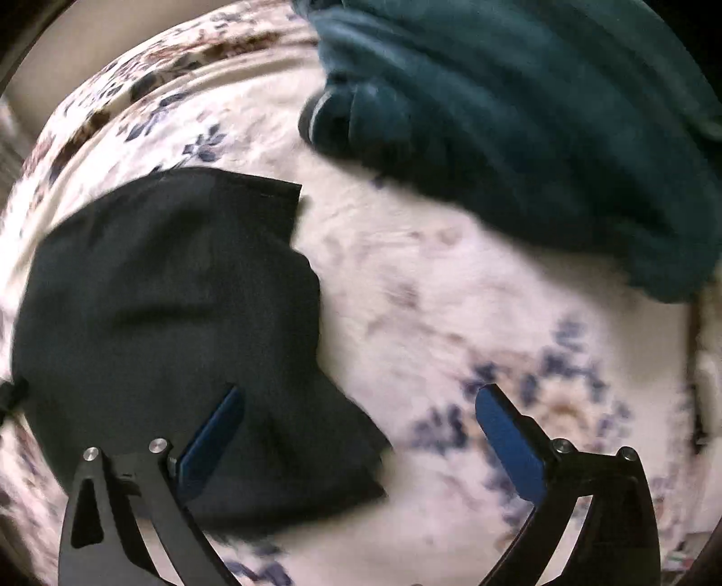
**Question:** Estimate how far from the lens the surface at x=299, y=226 is. Measure in cm. Number only.
**Answer:** 20.3

**Question:** I want to know how far the surface at x=385, y=377 is from the camera. Measure in cm. Number only.
**Answer:** 18.2

**Question:** Of the surface at x=308, y=80 and the surface at x=289, y=343, is the latter farther from the camera? Yes or no?
**Answer:** No.

**Question:** The surface at x=492, y=511 is how far from the camera in cm? Number only.
**Answer:** 16.0

**Question:** Give the depth of the surface at x=263, y=167 relative to the camera. Measure in cm. Number only.
**Answer:** 21.4

**Question:** Need depth of the surface at x=308, y=362 from the camera. Measure in cm. Number only.
**Answer:** 17.2

